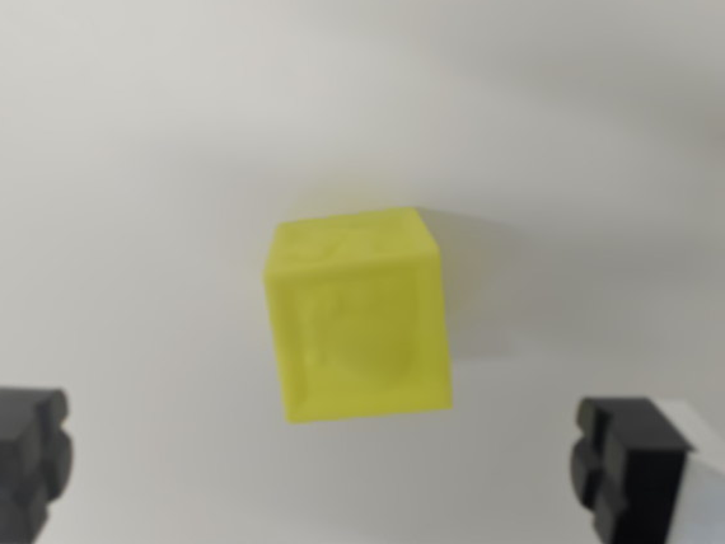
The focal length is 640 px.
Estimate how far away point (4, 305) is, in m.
0.26
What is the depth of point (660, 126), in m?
0.23
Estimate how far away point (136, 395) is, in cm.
26.4
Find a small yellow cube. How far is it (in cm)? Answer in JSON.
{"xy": [352, 282], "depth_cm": 19.7}
